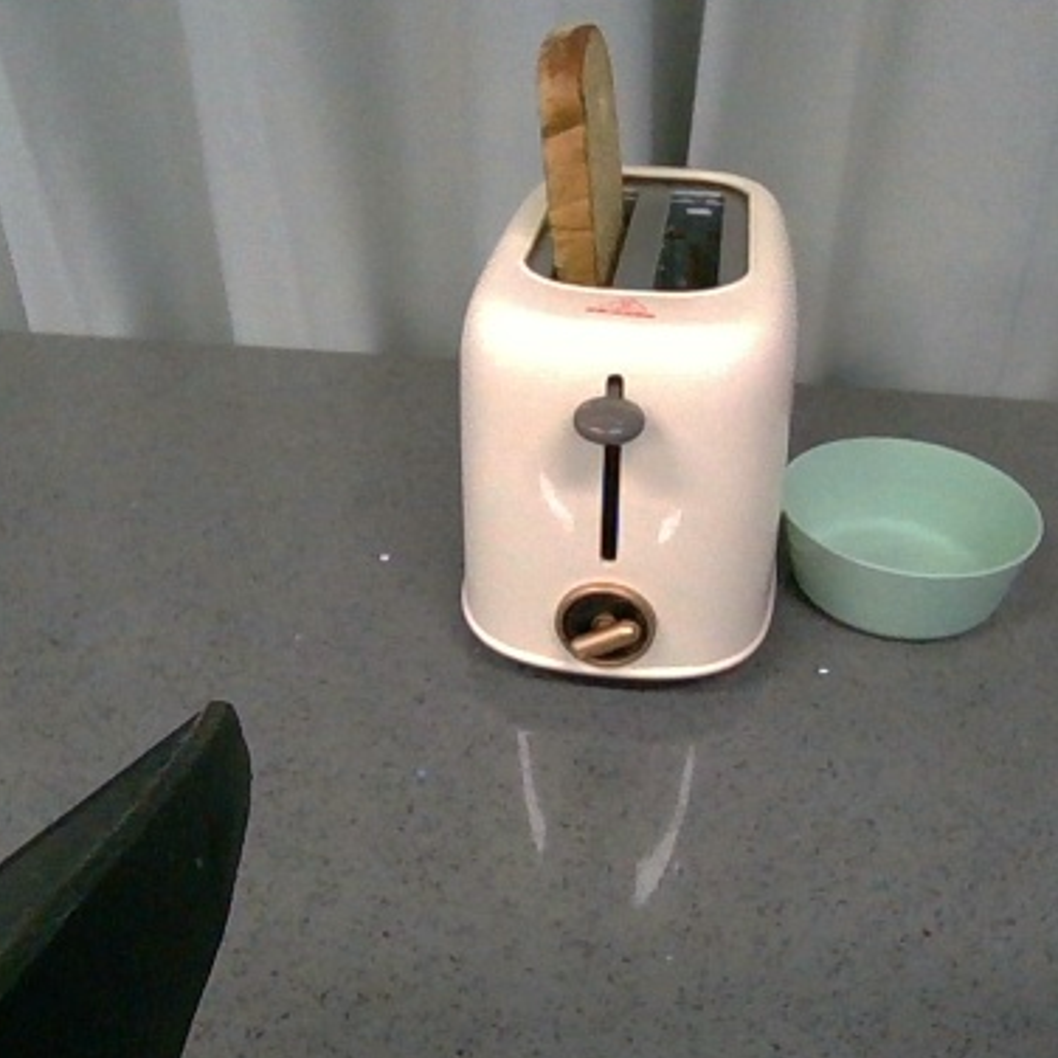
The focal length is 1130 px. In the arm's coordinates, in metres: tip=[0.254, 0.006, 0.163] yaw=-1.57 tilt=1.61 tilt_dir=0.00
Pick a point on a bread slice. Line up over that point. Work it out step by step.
Bread slice: pixel (581, 144)
Spot straight below the gripper: below the image
Offset right in the image ≈ -0.008 m
Offset up in the image ≈ 0.347 m
Image right, in the arm's axes = (cos(yaw), sin(yaw)) = (cos(-1.57), sin(-1.57)) = (0.001, -1.000)
Image up, in the arm's axes = (-sin(yaw), cos(yaw)) = (1.000, 0.001)
Move = offset right · image right + offset up · image up = -0.008 · (0.001, -1.000) + 0.347 · (1.000, 0.001) = (0.347, 0.008) m
New position = tip + move = (0.254, 0.006) + (0.347, 0.008) = (0.601, 0.014) m
Distance to move = √(0.347² + 0.008²) = 0.347 m
Lined up to begin with (within 0.02 m)? 0.347 ≥ 0.02, so no
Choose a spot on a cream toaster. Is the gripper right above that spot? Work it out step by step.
Cream toaster: pixel (626, 406)
Spot straight below the gripper: below the image
Offset right in the image ≈ 0.009 m
Offset up in the image ≈ 0.267 m
Image right, in the arm's axes = (cos(yaw), sin(yaw)) = (cos(-1.57), sin(-1.57)) = (0.001, -1.000)
Image up, in the arm's axes = (-sin(yaw), cos(yaw)) = (1.000, 0.001)
Move = offset right · image right + offset up · image up = 0.009 · (0.001, -1.000) + 0.267 · (1.000, 0.001) = (0.267, -0.009) m
New position = tip + move = (0.254, 0.006) + (0.267, -0.009) = (0.521, -0.003) m
Distance to move = √(0.267² + (-0.009)²) = 0.267 m
Lined up (within 0.02 m)? 0.267 ≥ 0.02, so no
